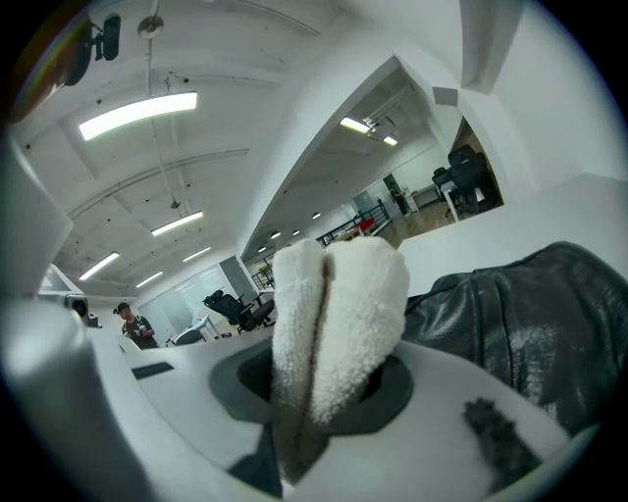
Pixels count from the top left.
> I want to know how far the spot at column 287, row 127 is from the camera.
5.8ft
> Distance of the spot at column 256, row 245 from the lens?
17.9ft
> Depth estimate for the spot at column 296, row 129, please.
5.5ft
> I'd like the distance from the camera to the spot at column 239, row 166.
10.3ft
